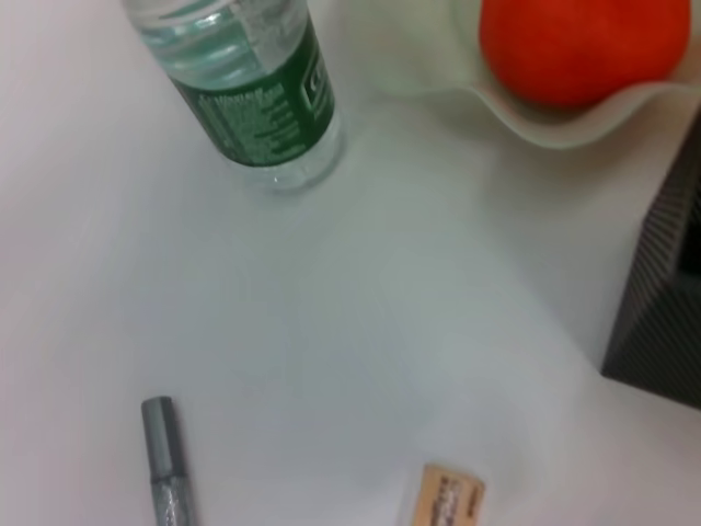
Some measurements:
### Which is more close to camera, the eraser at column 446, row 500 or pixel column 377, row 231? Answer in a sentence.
The eraser at column 446, row 500 is in front.

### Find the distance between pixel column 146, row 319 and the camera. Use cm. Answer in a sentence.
Its depth is about 29.7 centimeters.

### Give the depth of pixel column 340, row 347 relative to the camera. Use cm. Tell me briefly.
27.8 centimeters or so.

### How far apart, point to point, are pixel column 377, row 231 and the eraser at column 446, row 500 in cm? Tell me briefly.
roughly 11.5 centimeters

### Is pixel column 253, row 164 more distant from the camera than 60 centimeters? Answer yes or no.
no

